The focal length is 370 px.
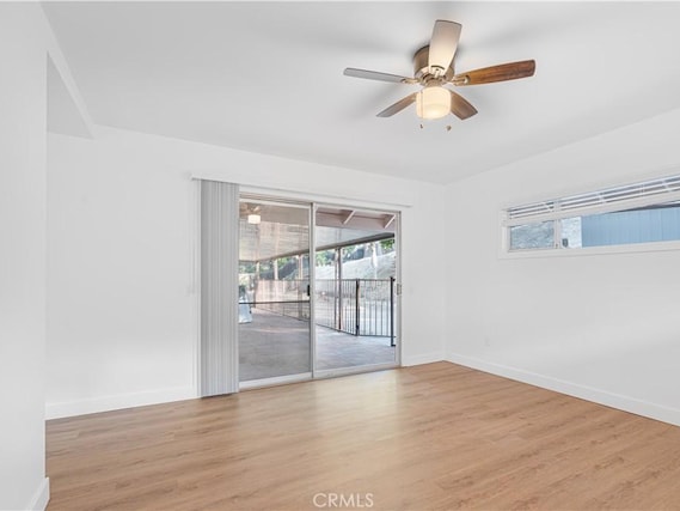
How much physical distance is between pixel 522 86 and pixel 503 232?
7.12 ft

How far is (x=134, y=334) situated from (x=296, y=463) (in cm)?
203

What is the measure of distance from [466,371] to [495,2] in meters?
3.91

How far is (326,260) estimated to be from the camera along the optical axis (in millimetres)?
6231

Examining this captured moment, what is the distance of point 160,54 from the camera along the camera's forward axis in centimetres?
229

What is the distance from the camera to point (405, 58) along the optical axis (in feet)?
7.39

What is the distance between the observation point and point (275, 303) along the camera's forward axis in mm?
4174

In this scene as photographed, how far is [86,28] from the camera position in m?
2.07

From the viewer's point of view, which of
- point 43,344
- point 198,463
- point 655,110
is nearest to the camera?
point 43,344

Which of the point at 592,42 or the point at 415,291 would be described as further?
the point at 415,291

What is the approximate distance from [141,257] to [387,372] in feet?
9.85

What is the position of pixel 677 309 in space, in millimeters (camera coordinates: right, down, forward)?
(2697, 430, 2816)

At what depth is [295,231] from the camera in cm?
430

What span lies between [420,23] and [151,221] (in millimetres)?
2878

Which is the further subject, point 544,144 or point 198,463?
point 544,144

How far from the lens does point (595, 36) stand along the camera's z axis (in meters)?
2.00

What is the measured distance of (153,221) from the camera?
11.7 ft

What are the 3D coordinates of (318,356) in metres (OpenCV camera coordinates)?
(-0.30, 1.43, 5.25)

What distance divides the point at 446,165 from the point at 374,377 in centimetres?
267

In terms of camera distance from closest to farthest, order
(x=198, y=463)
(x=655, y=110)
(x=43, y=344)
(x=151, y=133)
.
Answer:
(x=43, y=344) → (x=198, y=463) → (x=655, y=110) → (x=151, y=133)

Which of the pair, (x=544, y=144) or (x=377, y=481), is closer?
(x=377, y=481)

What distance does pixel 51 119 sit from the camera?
2.94 m

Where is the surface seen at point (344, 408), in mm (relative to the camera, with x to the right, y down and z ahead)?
(48, 1380, 3312)
